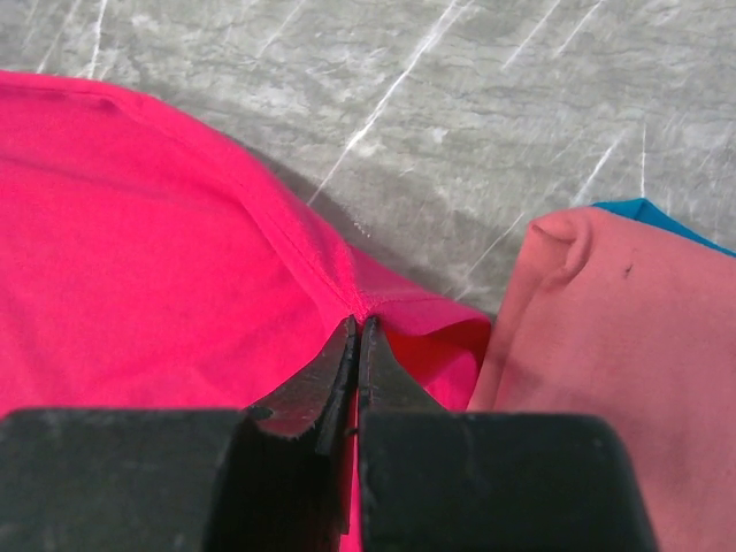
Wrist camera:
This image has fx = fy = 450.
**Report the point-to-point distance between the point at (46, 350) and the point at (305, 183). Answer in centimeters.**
Looks like 18.7cm.

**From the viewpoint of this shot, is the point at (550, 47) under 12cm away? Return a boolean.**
False

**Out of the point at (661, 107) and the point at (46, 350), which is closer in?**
Pretty sure it's the point at (661, 107).

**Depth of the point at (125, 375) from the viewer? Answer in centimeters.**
Close to 26.1cm.

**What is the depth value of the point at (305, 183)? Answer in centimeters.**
25.3cm.

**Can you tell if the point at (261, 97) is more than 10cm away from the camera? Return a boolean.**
True

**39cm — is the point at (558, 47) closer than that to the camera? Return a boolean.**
True

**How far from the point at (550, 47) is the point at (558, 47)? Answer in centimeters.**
Approximately 0.4cm.

